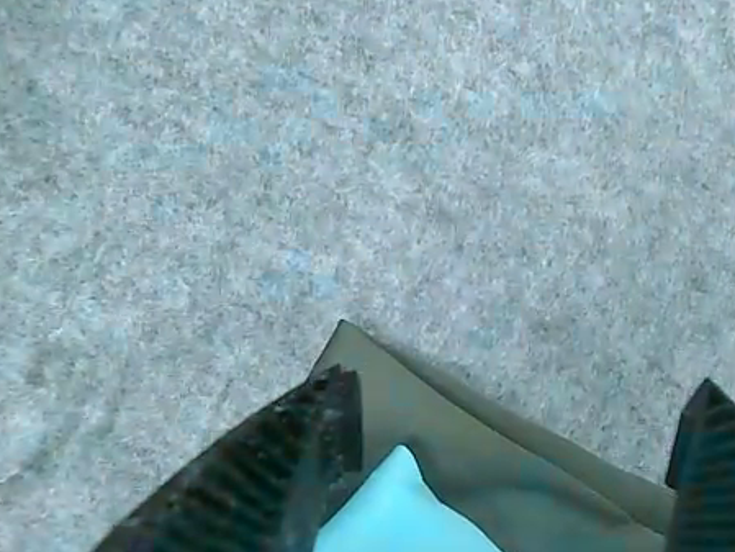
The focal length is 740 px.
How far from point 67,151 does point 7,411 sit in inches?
3.00

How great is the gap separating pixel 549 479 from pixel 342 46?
15.4 centimetres

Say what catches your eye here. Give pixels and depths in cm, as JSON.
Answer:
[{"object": "dark green shirt", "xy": [547, 482], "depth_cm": 23.7}]

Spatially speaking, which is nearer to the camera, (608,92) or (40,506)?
(40,506)

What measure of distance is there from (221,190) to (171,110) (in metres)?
0.03

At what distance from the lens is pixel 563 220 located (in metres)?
0.26

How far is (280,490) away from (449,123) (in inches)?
6.80

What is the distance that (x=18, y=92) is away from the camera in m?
0.22

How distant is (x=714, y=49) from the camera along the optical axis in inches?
10.84

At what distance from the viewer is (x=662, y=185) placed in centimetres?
27.1

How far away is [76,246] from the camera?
0.726 ft

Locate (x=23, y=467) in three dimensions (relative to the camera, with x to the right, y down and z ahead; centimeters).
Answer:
(-9.8, 5.5, 21.8)

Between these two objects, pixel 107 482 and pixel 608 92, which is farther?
pixel 608 92

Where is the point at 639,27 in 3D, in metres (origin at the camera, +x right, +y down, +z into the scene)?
(0.098, -0.090, 0.267)

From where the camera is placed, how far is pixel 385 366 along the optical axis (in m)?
0.23

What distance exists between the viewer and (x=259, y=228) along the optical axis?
0.23 metres

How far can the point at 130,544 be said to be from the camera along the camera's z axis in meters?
0.09
